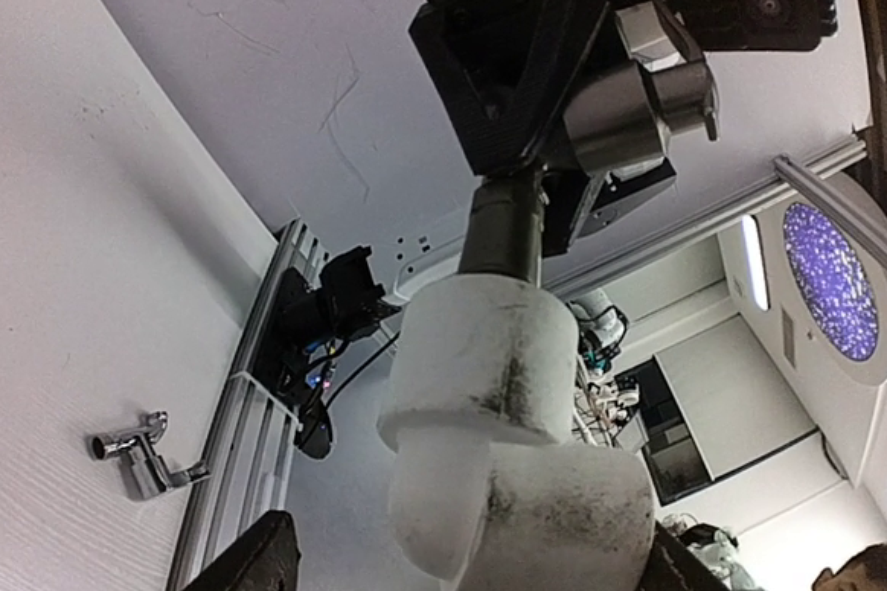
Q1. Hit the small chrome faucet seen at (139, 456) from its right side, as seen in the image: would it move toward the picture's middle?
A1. no

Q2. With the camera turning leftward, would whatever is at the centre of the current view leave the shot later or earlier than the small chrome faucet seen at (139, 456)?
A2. earlier

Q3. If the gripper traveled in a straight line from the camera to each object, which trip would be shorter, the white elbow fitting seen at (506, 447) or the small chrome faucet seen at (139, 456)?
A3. the white elbow fitting

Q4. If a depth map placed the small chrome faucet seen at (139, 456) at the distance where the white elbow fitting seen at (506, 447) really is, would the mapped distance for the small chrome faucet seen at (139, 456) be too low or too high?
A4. too low

